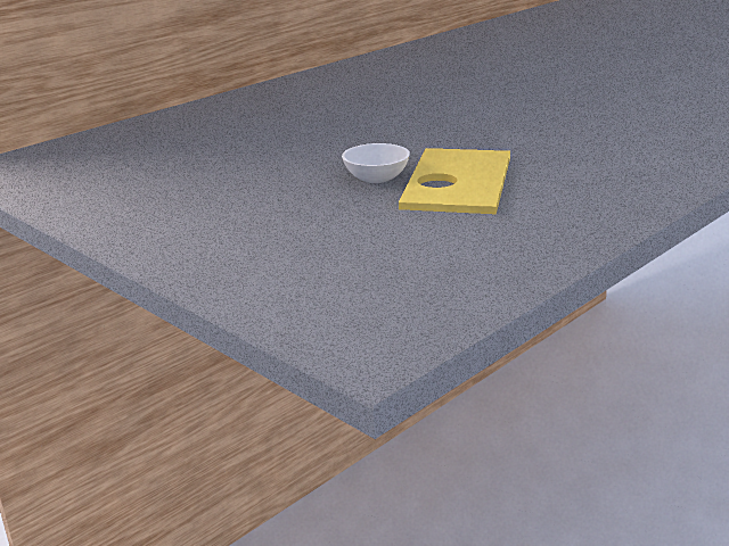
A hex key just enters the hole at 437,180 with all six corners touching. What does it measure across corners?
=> about 0.046m
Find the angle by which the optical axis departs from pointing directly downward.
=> about 64 degrees
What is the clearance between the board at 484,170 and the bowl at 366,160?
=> about 0.012m
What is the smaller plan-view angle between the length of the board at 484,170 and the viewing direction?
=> about 14 degrees
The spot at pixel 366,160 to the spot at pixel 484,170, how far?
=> about 0.143m
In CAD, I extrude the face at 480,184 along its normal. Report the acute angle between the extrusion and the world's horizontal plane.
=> about 90 degrees
